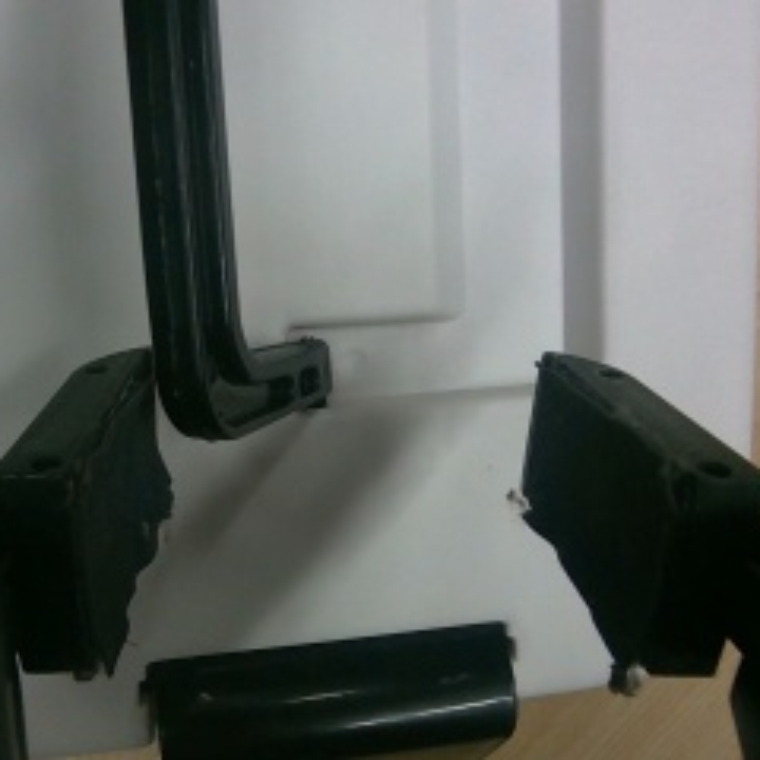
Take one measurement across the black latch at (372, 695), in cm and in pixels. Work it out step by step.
True span ≈ 6.8 cm
Edge pixels: (157, 721), (515, 679)
Span in the image = √((515 − 157)² + (721 − 679)²) = 360 px
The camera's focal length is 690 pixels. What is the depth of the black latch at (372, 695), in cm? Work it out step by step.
Depth = focal length × true span ÷ span in the image = 690 × 6.8 ÷ 360 = 13.0 cm
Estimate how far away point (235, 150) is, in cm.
12.0
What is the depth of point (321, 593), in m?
0.131
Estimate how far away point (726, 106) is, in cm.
12.5
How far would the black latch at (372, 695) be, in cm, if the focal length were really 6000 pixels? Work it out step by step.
Depth = focal length × true span ÷ span in the image = 6000 × 6.8 ÷ 360 = 113.3 cm
